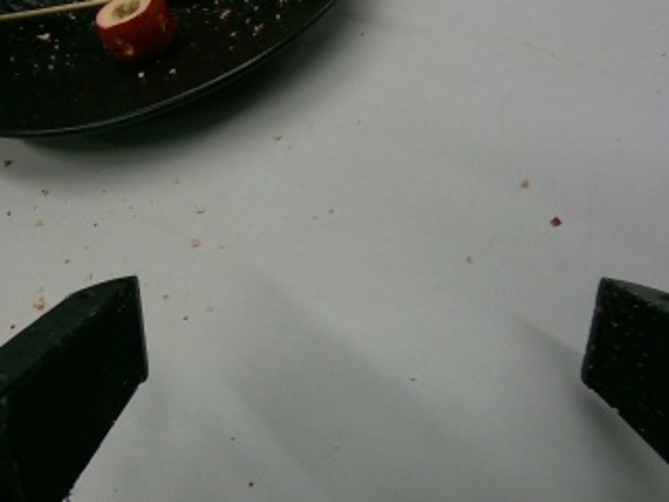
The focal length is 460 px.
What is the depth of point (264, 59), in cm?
15.5
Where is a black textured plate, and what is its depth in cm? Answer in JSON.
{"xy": [28, 80], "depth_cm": 19.7}
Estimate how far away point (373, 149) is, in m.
0.153
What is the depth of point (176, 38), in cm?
19.7
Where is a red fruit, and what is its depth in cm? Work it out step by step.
Location: (134, 21)
Edges: (99, 31), (176, 31)
Size in the image = 176 - 99 = 77 px
Actual size ≈ 3.0 cm
Distance = focal length × actual size / size in the image = 460 × 3.0 / 77 = 17.9 cm
